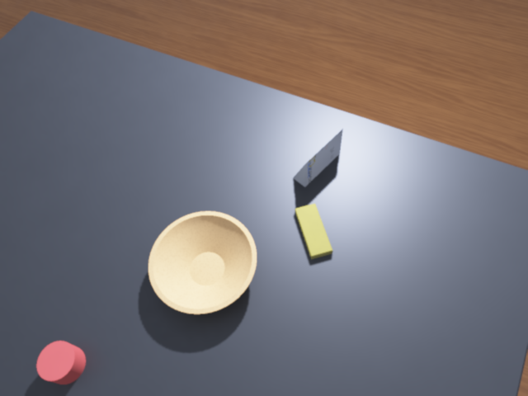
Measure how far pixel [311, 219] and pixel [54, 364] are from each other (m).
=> 0.31
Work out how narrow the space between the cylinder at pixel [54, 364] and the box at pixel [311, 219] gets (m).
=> 0.26
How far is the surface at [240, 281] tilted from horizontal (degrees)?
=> 42
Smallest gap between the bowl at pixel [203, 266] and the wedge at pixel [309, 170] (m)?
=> 0.10
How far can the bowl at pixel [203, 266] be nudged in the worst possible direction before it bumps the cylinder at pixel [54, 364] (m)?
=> 0.10
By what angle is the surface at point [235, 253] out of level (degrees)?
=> 37
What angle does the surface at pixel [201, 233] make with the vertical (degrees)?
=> 53
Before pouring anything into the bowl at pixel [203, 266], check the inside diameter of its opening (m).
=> 0.11
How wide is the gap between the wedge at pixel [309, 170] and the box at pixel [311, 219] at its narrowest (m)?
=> 0.03
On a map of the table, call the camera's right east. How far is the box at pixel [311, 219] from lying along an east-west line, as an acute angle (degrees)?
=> 75
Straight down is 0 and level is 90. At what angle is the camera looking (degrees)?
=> 30
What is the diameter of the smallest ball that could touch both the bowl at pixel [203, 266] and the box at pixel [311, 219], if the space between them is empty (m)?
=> 0.06
